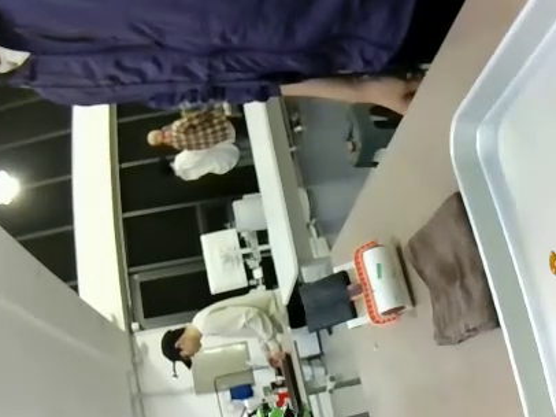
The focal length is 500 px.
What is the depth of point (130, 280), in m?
5.75
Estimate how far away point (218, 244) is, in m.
5.08
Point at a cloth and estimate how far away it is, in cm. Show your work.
Location: (443, 251)
Edges: (431, 218), (470, 338)
Size in pixels = √((470 − 431)² + (338 − 218)²) = 126 px
Real size ≈ 16.1 cm
Depth = focal length × real size / size in pixels = 500 × 16.1 / 126 = 63.9 cm
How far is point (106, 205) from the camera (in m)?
5.42
